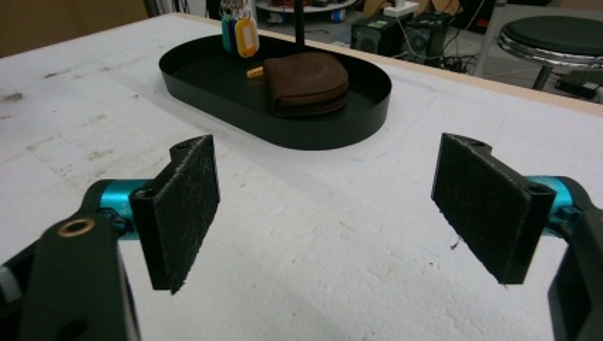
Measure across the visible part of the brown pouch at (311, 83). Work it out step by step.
True size ≈ 8.1 cm
Endpoints: (269, 86), (347, 81)
Size in pixels = sqrt((347 - 269)^2 + (86 - 81)^2) = 78 px
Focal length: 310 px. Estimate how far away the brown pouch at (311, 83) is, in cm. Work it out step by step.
Distance = focal length * true size / size in pixels = 310 * 8.1 / 78 = 32.2 cm
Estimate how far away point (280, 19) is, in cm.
283.2
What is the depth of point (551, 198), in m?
0.067
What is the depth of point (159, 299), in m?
0.175
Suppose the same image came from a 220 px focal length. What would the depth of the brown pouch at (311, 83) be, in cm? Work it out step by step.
Distance = focal length * true size / size in pixels = 220 * 8.1 / 78 = 22.8 cm
